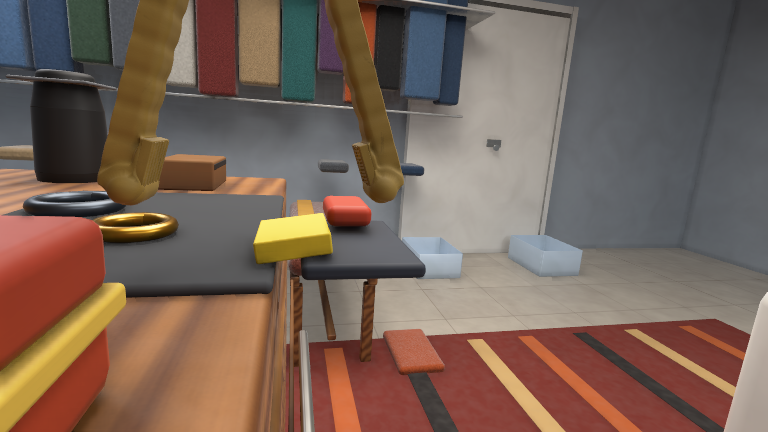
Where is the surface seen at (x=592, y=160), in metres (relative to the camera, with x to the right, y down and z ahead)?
(2.103, -0.560, 3.954)

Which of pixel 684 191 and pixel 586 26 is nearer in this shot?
pixel 586 26

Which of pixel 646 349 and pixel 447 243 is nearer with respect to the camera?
pixel 646 349

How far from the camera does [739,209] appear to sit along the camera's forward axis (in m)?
3.873

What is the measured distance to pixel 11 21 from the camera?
230.8cm

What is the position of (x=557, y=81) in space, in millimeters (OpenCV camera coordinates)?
(1564, -1212, 3533)

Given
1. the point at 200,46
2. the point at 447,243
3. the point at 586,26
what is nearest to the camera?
the point at 200,46

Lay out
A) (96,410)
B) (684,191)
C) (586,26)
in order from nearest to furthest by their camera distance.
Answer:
(96,410)
(586,26)
(684,191)

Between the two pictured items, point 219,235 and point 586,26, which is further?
point 586,26

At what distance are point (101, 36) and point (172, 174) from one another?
248.6 centimetres

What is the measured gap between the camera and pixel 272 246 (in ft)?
0.993

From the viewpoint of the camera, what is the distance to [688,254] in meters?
4.198

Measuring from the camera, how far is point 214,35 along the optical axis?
8.399 ft

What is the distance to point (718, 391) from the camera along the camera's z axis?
1774mm

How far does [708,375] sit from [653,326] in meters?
0.516

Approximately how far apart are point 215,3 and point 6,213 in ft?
8.459

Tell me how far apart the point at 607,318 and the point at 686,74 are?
3.047 m

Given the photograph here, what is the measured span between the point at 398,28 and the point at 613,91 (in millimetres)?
2370

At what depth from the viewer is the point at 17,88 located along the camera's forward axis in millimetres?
2780

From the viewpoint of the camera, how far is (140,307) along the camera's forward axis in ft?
0.792

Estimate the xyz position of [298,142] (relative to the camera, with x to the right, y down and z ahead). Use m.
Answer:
(-0.716, -0.616, 3.284)

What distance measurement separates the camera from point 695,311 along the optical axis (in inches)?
106.25

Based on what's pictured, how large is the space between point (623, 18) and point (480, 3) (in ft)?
4.924
